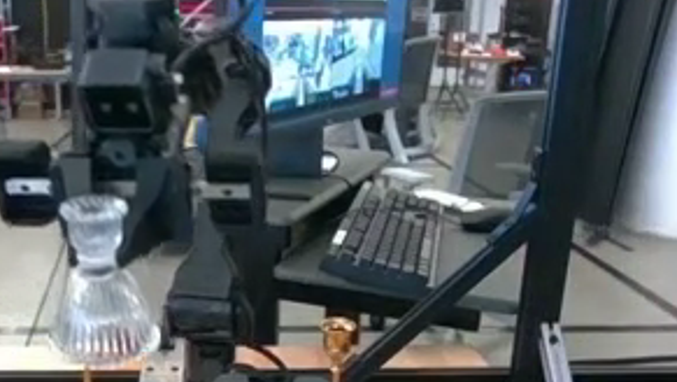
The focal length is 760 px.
> Distance of the spot at (517, 71) from the lens?
The depth is 160.7 inches.
> Judging from the image, how far is the spot at (345, 343) from the spot at (673, 66)?
106.4 inches or so.
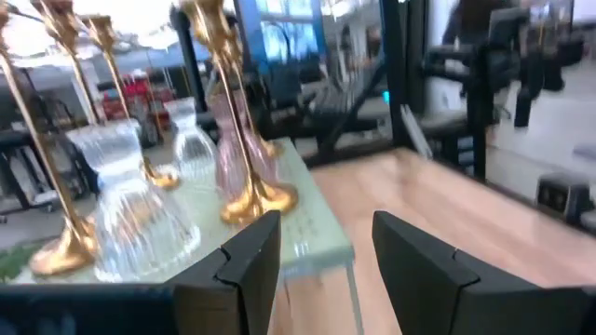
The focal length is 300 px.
> Distance of the spot at (392, 281) from the lens?
The depth is 3.5 inches.
> Judging from the image, how far is the spot at (438, 133) from the spot at (457, 185)?
10.8 inches or so.
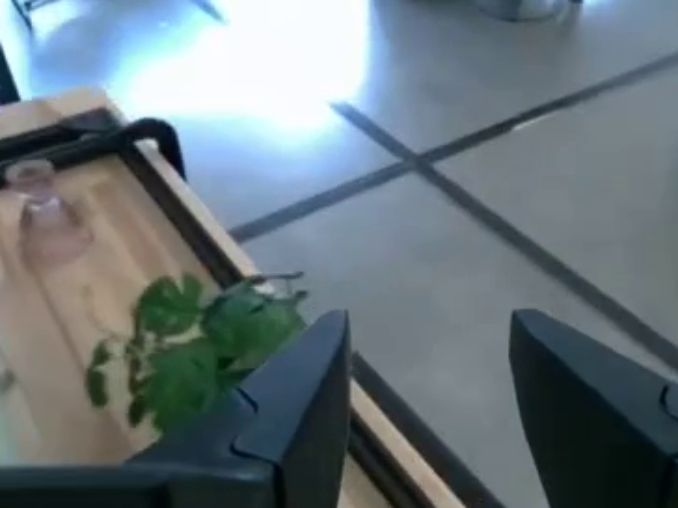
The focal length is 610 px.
> Distance of the pink holder at (45, 214) from the lens?
The depth is 24.5 inches.
> Judging from the image, how far is the spot at (416, 402) from the pink holder at (45, 214)?
41.5 inches or so.
